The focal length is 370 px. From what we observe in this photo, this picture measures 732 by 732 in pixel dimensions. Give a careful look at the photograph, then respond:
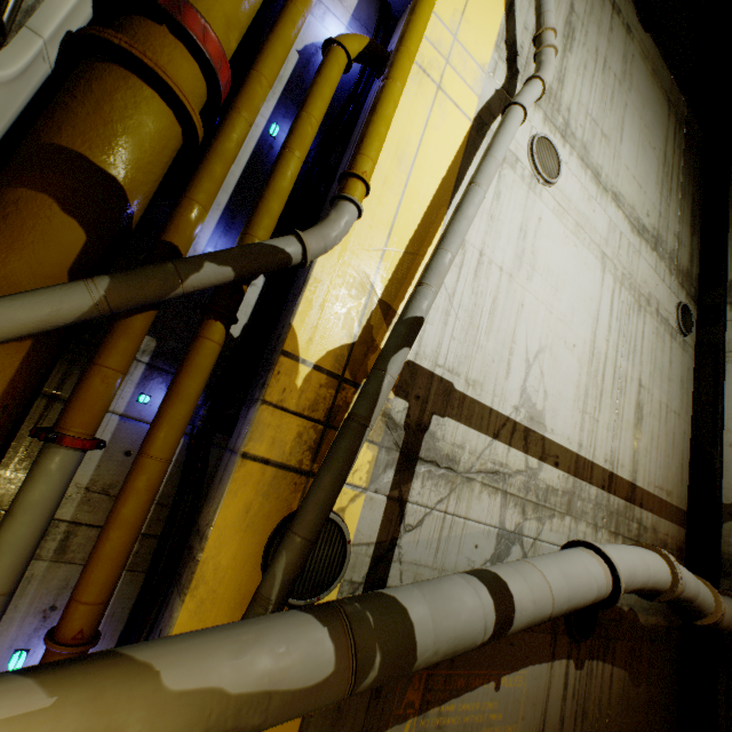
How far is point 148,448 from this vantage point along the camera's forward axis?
274 cm

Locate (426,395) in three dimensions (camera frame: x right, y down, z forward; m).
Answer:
(0.68, 0.33, 4.16)

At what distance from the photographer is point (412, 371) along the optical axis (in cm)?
408

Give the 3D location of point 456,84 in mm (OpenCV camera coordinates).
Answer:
(1217, -3773, 4898)

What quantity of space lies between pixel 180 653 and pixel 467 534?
3345mm

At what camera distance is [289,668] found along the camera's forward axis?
6.31 feet

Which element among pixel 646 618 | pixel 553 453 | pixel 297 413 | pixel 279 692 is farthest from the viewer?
pixel 646 618

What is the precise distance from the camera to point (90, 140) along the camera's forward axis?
2426 millimetres

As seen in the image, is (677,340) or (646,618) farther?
(677,340)

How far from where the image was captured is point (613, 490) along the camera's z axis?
20.4ft

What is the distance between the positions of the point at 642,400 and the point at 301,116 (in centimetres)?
759

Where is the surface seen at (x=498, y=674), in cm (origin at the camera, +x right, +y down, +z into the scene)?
(159, 371, 440)

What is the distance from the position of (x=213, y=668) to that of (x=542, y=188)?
22.6 ft

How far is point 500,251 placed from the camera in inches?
201

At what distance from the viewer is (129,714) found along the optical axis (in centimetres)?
156

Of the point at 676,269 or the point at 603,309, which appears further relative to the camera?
the point at 676,269

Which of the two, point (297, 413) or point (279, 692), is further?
point (297, 413)

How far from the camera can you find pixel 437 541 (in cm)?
407

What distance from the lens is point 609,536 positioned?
6.02 metres

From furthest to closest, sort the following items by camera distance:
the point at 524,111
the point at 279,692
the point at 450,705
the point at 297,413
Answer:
the point at 524,111
the point at 450,705
the point at 297,413
the point at 279,692

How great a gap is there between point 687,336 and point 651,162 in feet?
13.5

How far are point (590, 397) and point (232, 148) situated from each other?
20.3 feet

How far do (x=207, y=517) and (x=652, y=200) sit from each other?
34.5ft
